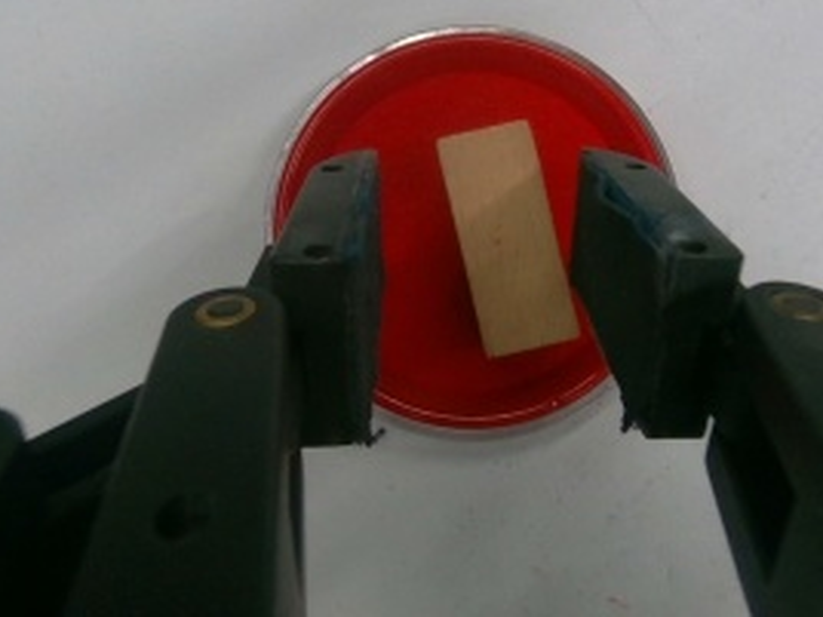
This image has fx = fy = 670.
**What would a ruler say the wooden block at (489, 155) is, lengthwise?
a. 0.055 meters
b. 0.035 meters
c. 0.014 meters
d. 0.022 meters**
b

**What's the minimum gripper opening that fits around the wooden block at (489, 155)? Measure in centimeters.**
1.4 centimeters.

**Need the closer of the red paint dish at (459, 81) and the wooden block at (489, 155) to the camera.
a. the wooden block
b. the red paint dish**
a

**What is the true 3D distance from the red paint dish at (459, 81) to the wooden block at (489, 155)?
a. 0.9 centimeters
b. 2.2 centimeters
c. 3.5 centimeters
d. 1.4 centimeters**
c

